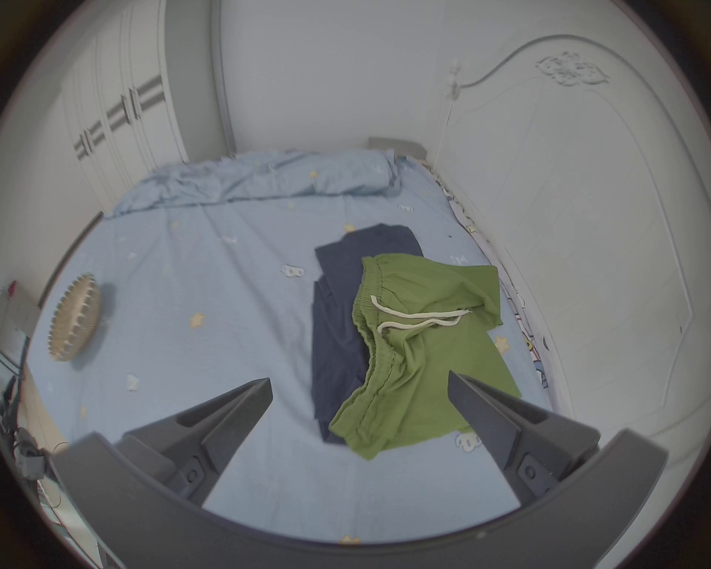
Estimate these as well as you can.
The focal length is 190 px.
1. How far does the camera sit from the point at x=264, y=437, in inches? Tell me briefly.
Somewhere near 8.5 inches.
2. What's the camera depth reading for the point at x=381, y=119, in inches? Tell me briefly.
Approximately 45.1 inches.
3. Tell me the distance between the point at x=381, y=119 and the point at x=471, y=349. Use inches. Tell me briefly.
Somewhere around 62.3 inches.
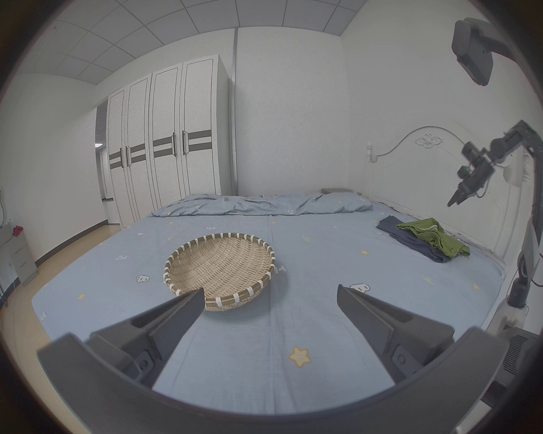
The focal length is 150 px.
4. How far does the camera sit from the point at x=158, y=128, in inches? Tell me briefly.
Somewhere near 44.0 inches.
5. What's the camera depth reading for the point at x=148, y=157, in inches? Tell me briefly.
Approximately 47.2 inches.
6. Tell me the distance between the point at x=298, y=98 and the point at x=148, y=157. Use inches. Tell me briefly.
Somewhere around 74.5 inches.
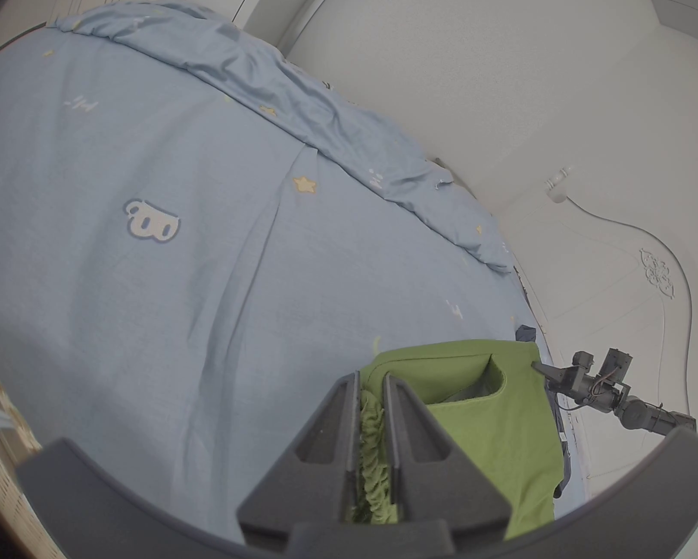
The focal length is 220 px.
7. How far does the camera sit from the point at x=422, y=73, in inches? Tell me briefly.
Somewhere near 35.7 inches.
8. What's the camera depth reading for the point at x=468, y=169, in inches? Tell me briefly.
Approximately 53.5 inches.
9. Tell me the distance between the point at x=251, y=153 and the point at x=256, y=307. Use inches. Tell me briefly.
Somewhere around 8.0 inches.
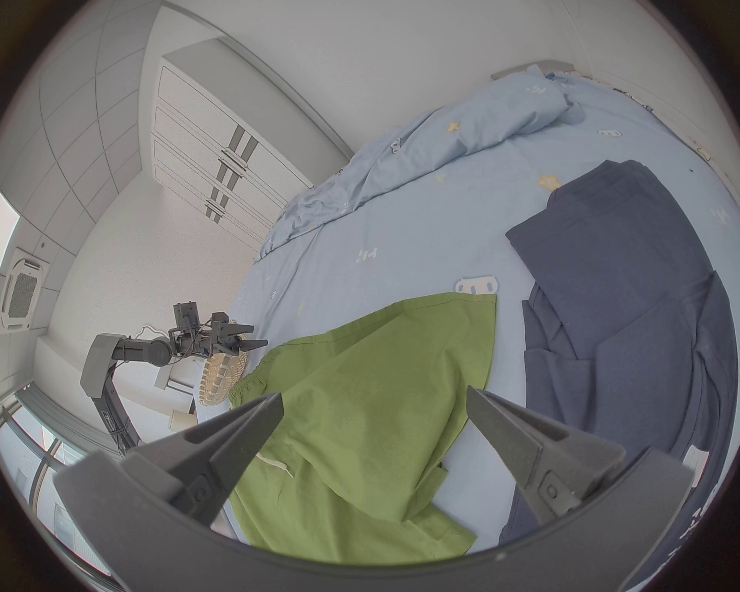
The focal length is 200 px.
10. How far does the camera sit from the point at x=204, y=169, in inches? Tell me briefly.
Somewhere near 46.4 inches.
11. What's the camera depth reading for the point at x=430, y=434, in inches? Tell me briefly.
Approximately 5.0 inches.
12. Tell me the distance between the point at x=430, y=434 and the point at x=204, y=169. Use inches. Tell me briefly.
Somewhere around 82.2 inches.
